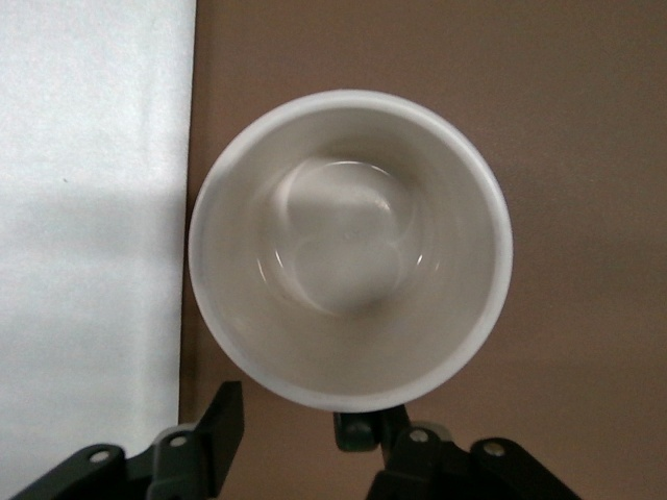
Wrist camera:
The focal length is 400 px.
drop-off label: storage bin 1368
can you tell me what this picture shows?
a white cup seen from above on a brown surface, with a pale sheet to its left and black gripper fingers at the bottom.
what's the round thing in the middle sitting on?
a brown surface
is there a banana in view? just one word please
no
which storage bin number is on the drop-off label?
it's storage bin 1368.
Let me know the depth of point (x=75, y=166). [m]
Point (x=75, y=166) sits about 0.204 metres away.
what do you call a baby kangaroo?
a joey
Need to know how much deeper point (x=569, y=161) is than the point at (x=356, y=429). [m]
The gap is 0.048 metres.
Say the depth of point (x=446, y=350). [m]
Around 0.124 metres.
